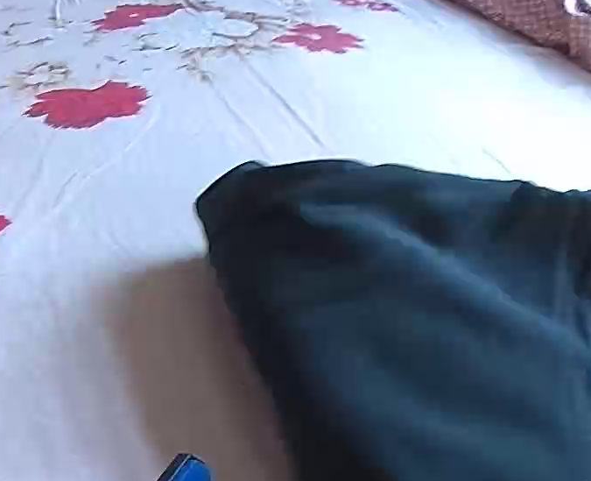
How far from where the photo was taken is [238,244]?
0.267 meters

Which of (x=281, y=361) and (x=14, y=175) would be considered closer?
(x=281, y=361)

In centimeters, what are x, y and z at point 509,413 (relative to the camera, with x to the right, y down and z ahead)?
(8.9, 7.3, 20.8)

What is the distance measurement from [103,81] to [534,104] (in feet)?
1.578

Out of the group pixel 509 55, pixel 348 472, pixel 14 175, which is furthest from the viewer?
pixel 509 55

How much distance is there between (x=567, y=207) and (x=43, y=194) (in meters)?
0.329

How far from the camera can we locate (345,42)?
63.2 centimetres

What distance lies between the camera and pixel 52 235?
0.312 metres

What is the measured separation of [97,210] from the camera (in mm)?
334

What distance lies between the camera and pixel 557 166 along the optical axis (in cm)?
48.5

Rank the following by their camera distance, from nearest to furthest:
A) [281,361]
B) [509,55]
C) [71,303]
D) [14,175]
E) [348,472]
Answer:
[348,472] → [281,361] → [71,303] → [14,175] → [509,55]

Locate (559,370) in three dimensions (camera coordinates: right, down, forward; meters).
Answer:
(0.120, 0.058, 0.222)

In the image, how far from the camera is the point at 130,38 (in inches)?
21.96

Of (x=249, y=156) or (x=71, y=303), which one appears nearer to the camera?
(x=71, y=303)

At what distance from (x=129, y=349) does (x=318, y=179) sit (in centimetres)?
12.8

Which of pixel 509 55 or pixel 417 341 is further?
pixel 509 55

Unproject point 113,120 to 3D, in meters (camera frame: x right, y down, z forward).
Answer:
(-0.150, -0.098, 0.418)

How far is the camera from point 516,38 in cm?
81.7

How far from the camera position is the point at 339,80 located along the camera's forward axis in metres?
0.536

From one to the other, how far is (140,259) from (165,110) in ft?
0.586

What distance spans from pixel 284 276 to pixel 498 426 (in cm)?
11.6

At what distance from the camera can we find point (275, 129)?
1.447 ft

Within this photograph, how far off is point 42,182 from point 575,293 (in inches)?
13.56
